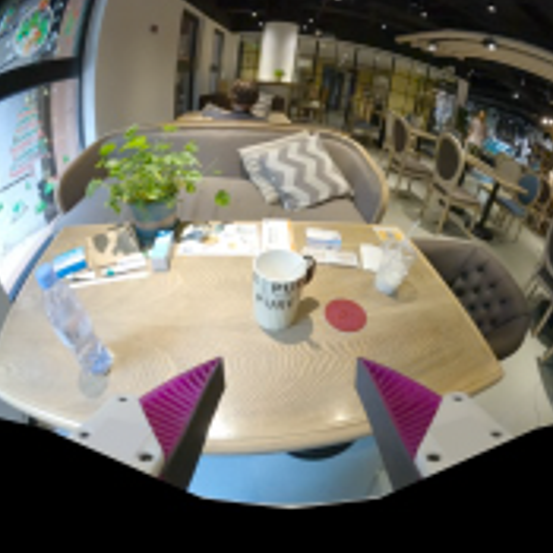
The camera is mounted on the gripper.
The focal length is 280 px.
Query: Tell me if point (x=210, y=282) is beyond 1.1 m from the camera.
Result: No.
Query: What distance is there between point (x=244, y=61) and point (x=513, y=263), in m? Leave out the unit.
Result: 6.82
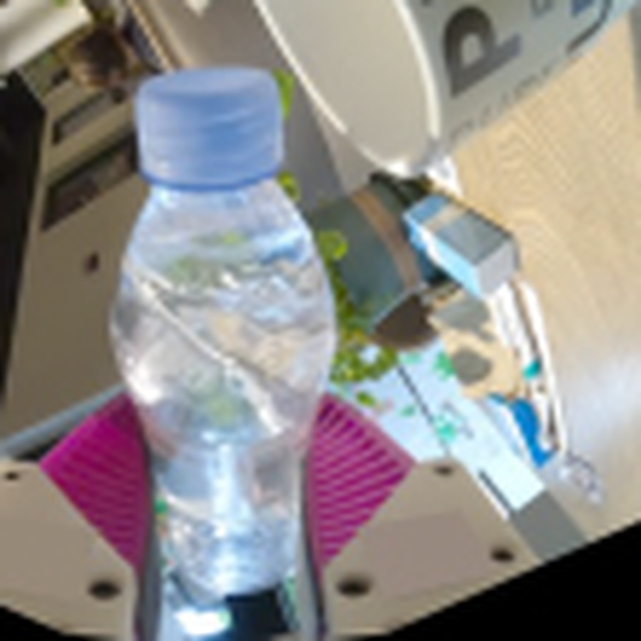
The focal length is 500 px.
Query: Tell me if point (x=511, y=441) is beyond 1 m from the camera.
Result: No.
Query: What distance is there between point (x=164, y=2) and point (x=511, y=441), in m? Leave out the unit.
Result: 1.27
